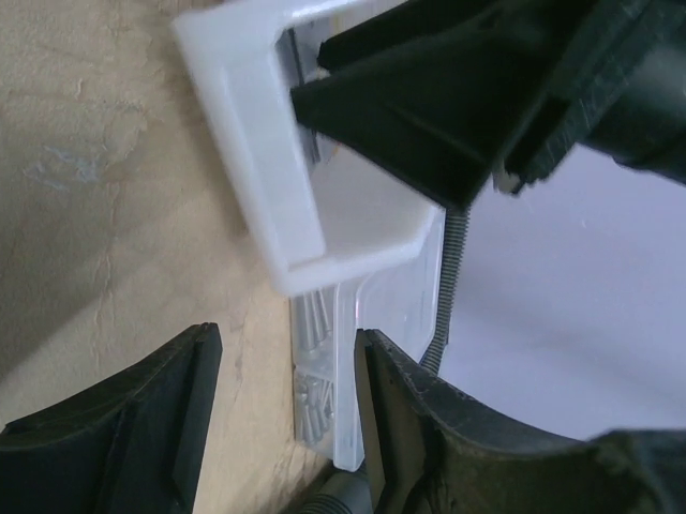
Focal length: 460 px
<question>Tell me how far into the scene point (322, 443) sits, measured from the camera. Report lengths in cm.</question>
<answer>The camera is 29.9 centimetres from point (322, 443).</answer>
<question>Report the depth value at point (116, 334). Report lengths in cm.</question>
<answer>I'd say 15.9 centimetres.</answer>
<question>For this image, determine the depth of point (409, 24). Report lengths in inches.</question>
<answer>Roughly 8.1 inches.</answer>
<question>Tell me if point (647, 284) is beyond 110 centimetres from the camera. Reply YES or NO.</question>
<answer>NO.</answer>
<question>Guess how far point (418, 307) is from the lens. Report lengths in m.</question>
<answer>Close to 0.393 metres.</answer>
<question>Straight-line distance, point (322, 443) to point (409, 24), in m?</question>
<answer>Just about 0.248 metres.</answer>
